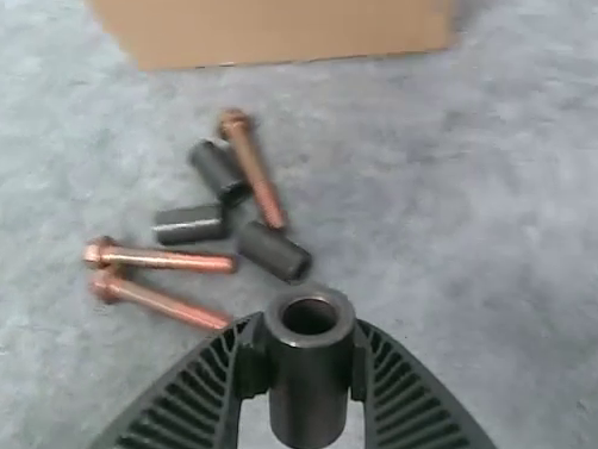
the black sleeve seen at <307, 375> depth estimate:
11.6 centimeters.
the spot at <143, 409> camera range:
9.5 centimeters.
camera-to-spot at <37, 167> distance:
32.5 centimeters.
the spot at <243, 176> distance to camera:
27.6 centimeters.
distance between the spot at <161, 249> and the black sleeve seen at <307, 375>:
18.1 centimeters.
sensor-to-spot at <263, 129> distance:
30.0 centimeters.
the spot at <135, 435>/the spot at <161, 249> closer to camera:
The spot at <135, 435>.
